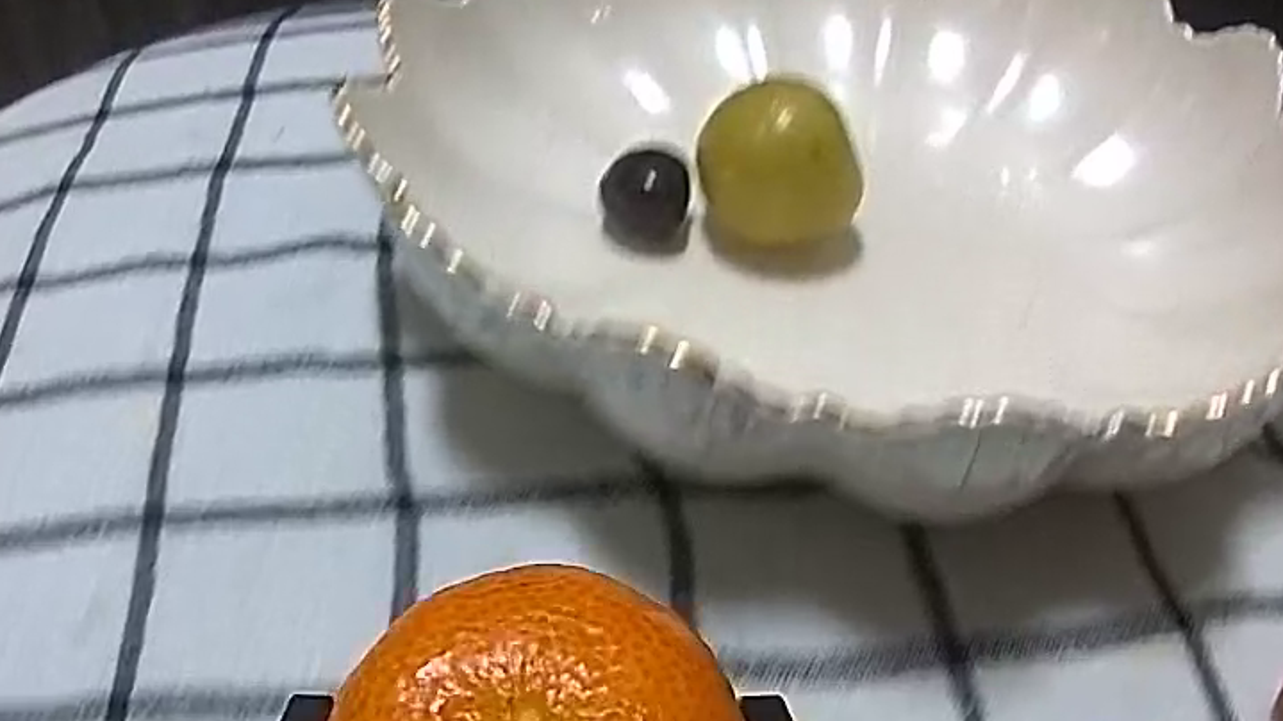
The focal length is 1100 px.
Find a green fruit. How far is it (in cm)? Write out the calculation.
Position in the image: (778, 168)
Endpoints: (758, 81), (796, 245)
Span in pixels = sqrt((796 - 758)^2 + (245 - 81)^2) = 168 px
True span: about 4.6 cm
Depth = focal length * true span / span in pixels = 1100 * 4.6 / 168 = 30.1 cm
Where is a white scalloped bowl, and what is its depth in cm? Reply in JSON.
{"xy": [1105, 250], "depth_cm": 30.2}
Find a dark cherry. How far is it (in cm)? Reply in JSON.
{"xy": [650, 193], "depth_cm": 30.1}
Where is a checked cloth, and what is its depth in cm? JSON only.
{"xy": [95, 450], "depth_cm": 27.6}
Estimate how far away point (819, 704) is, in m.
0.217
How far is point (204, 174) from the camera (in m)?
0.365
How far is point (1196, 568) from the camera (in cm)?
22.9
